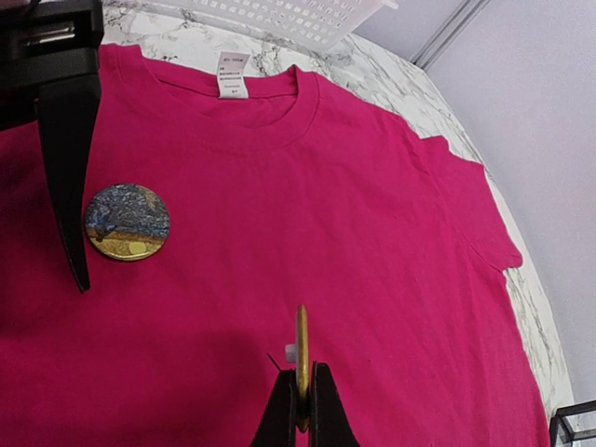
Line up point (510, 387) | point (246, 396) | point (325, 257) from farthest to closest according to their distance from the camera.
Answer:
1. point (510, 387)
2. point (325, 257)
3. point (246, 396)

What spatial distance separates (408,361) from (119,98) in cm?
25.1

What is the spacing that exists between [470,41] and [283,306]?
653 mm

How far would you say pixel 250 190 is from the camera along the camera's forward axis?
0.195m

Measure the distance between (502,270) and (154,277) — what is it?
343mm

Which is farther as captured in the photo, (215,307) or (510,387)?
(510,387)

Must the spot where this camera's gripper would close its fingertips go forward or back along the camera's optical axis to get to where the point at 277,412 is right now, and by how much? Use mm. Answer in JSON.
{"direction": "back", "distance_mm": 26}

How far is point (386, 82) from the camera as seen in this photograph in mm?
422

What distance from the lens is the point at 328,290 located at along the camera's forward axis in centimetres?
18.4

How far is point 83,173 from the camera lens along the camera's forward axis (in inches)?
3.49

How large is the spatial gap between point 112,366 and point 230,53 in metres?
0.216

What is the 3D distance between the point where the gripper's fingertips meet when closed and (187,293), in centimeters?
7.3

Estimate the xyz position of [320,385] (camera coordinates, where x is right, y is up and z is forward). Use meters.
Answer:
(0.008, -0.044, 0.078)

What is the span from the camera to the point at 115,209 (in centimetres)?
14.4

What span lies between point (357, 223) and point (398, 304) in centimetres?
6.4

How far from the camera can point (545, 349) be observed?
0.283 meters

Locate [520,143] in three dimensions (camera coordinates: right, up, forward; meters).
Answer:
(0.382, 0.129, 0.430)

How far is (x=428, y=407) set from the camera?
0.170 meters

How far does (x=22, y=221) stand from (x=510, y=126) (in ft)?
2.050

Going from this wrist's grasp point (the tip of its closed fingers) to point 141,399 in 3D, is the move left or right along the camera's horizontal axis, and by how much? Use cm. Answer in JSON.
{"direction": "left", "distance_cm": 6.3}

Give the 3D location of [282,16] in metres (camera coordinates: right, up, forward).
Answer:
(-0.009, 0.223, 0.301)

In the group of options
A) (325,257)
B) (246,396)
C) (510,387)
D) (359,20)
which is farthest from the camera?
(359,20)

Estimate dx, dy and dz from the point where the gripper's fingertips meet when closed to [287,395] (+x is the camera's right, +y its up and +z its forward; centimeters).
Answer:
(-0.2, 0.7, -1.9)

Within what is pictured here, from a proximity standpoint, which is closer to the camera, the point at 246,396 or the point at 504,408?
the point at 246,396

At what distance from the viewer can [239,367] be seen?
0.137 m

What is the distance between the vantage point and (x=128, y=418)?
0.102m

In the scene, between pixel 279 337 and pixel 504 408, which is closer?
pixel 279 337
